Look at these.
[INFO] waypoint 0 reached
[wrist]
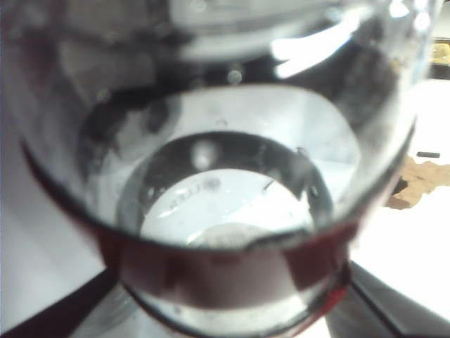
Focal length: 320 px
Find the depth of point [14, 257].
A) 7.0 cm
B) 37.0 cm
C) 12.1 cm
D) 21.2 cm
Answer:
D
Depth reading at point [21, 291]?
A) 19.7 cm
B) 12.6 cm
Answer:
A
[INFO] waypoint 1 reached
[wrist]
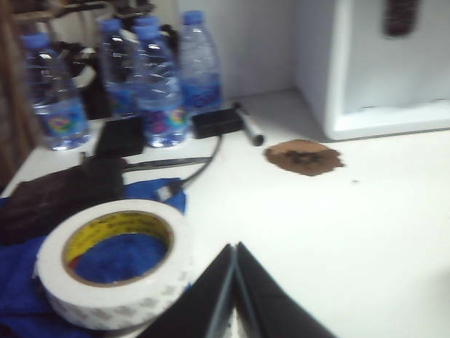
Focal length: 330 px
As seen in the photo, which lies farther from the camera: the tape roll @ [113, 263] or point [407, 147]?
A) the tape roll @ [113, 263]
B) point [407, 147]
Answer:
B
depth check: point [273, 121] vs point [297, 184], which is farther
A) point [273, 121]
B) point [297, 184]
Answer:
A
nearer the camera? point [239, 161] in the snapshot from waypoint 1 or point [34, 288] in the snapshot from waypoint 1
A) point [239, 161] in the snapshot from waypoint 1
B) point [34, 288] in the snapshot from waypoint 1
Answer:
B
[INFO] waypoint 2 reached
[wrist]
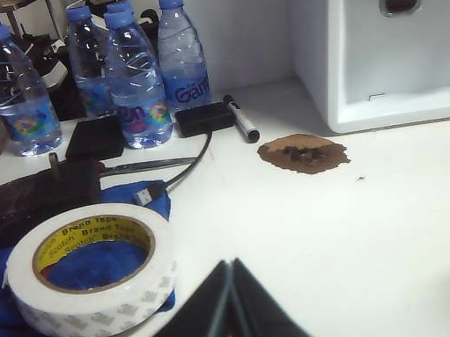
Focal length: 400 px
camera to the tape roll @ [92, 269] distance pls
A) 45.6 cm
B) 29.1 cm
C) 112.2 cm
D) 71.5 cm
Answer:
B
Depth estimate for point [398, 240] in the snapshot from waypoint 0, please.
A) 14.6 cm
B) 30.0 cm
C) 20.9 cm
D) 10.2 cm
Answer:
C
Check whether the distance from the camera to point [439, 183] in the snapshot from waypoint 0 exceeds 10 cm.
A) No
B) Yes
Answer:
B
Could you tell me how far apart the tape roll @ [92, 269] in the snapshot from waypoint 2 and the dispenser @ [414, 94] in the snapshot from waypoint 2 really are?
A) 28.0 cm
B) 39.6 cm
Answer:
B
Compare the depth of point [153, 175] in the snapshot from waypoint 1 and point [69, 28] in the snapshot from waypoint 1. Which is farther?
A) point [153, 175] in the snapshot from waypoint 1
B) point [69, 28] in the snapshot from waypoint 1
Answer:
B
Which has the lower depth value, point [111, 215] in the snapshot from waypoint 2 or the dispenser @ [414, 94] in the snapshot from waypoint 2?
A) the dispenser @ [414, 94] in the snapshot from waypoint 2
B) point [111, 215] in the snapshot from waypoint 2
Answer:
B
